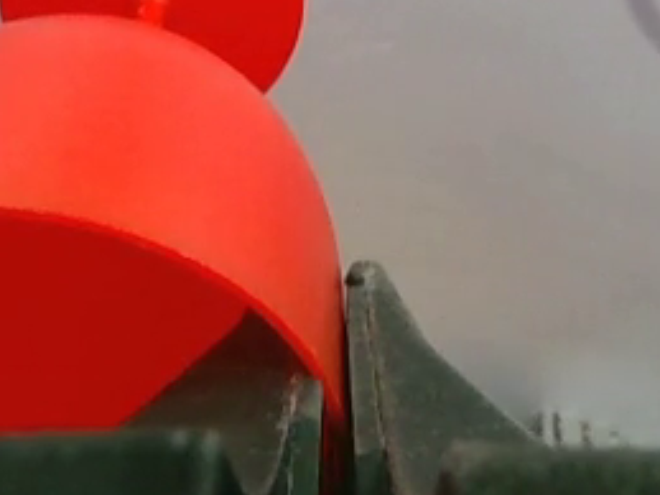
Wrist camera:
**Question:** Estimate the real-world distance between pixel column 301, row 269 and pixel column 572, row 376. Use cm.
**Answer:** about 90.7 centimetres

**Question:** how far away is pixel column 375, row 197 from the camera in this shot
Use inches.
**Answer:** about 35.4 inches

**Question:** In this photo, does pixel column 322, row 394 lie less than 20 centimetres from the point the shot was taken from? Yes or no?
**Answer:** yes

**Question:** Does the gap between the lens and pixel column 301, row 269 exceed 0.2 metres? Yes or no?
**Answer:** no

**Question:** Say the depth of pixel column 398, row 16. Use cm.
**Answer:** about 80.3 centimetres

